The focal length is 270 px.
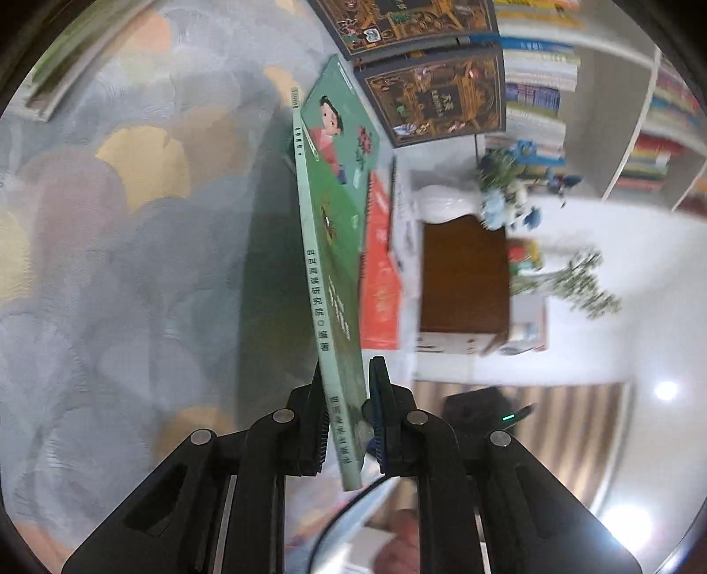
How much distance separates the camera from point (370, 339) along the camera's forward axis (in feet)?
1.07

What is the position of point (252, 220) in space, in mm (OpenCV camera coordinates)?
(-62, -46, 158)

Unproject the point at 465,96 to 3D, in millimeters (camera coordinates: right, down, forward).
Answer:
(189, -327, 332)

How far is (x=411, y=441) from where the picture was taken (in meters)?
0.07

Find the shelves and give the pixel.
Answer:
(619, 110)

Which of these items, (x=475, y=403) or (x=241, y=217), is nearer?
(x=241, y=217)

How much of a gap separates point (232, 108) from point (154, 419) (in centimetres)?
18.2

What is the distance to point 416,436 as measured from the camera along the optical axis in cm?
7.2

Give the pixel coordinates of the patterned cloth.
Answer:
(132,265)

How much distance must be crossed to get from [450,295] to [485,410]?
1.550ft

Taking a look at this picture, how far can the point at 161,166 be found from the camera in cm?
9.6

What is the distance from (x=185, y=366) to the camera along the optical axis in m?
0.12

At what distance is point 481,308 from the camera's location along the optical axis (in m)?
0.61

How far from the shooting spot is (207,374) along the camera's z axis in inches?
5.03

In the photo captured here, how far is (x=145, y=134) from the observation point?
83 millimetres

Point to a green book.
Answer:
(329,283)

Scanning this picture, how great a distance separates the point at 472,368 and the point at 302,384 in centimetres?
175.8

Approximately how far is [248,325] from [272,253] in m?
0.05

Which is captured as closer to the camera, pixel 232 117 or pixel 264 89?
pixel 232 117

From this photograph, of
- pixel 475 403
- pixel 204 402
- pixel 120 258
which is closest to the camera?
pixel 120 258
